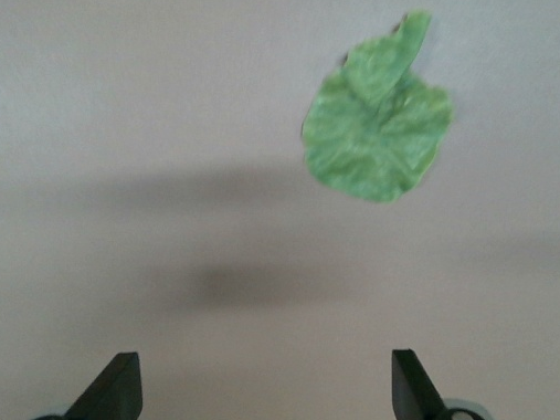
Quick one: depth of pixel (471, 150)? Roughly 32.5cm
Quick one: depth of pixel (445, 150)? Roughly 32.6cm
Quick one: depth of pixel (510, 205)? Roughly 33.1cm
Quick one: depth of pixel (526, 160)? Roughly 32.2cm
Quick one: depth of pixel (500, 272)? Roughly 34.3cm
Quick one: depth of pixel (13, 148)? Roughly 35.5cm
